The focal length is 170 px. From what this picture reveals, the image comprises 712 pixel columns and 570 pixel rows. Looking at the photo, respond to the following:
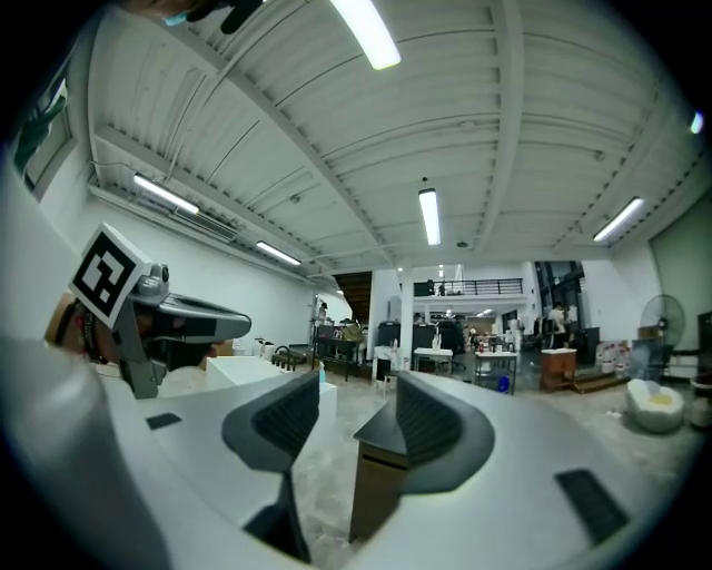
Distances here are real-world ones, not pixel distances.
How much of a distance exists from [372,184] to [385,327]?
301.3 cm

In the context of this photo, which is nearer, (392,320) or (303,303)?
(392,320)

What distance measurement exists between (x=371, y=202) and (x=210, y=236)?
11.011 feet

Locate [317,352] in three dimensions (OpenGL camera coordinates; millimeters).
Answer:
(-1058, -1791, -4316)

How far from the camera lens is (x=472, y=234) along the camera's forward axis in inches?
104.57

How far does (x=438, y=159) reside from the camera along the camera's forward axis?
143.2 cm

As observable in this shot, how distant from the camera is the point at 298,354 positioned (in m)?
4.60

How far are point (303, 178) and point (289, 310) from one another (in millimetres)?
4214

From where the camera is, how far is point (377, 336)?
163.01 inches

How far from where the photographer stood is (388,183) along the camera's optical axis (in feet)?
6.15

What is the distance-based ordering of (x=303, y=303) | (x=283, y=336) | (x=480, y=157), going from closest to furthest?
(x=480, y=157)
(x=283, y=336)
(x=303, y=303)

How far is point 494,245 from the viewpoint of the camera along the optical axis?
9.350 feet

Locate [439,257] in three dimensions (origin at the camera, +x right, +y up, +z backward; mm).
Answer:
(1874, 642, -3533)

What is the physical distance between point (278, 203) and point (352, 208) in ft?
3.92

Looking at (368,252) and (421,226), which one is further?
(368,252)

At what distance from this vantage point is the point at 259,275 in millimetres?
4337

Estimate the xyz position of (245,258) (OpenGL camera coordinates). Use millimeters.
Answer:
(-2661, 655, -3565)

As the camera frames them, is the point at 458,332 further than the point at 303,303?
No

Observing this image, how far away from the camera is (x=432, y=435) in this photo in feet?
0.21

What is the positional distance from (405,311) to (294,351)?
378.6 cm

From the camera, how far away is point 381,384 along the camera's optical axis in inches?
114.66

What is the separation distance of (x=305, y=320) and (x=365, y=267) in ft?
9.89

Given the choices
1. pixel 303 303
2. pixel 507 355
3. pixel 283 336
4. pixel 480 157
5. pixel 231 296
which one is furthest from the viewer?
pixel 303 303
